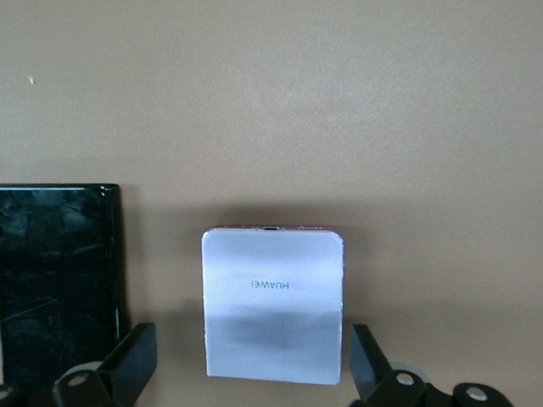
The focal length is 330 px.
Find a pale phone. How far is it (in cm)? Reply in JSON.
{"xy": [274, 277], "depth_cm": 17.1}
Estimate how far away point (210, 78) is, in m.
0.175
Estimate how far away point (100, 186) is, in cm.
17.8
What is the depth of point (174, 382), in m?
0.201
